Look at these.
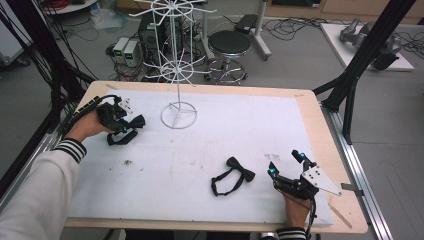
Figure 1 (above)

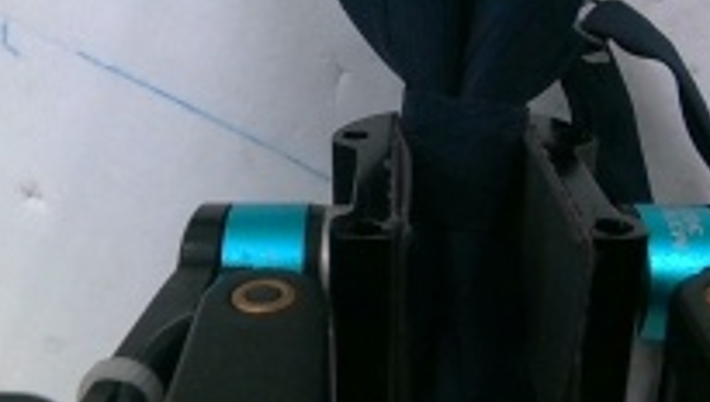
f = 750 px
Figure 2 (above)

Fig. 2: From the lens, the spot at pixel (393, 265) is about 80 millimeters away.
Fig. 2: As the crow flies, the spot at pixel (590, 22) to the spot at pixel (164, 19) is 86 millimeters.
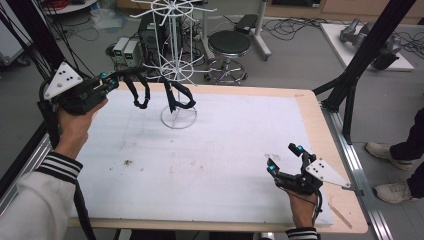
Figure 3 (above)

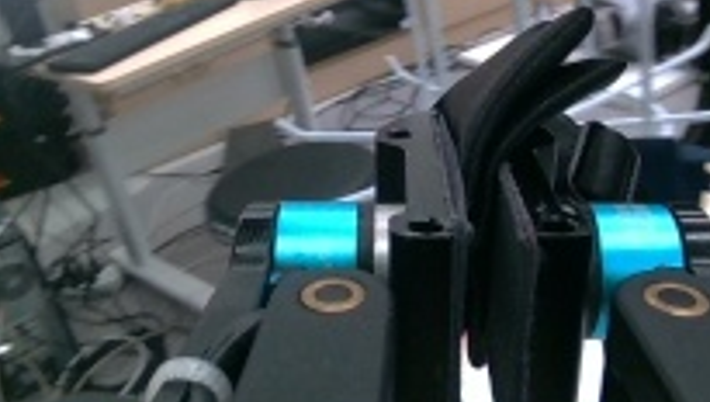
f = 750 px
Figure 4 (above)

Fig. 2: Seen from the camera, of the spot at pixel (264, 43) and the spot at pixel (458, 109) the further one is the spot at pixel (264, 43).
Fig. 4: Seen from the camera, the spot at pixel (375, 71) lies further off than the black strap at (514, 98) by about 2786 millimeters.
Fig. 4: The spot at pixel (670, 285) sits 74 millimeters from the camera.
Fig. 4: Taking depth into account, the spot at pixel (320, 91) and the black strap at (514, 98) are 2708 millimeters apart.
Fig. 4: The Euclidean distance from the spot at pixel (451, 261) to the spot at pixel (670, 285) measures 23 millimeters.
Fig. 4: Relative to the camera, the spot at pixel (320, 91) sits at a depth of 2781 millimeters.
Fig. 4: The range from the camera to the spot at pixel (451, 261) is 85 millimeters.
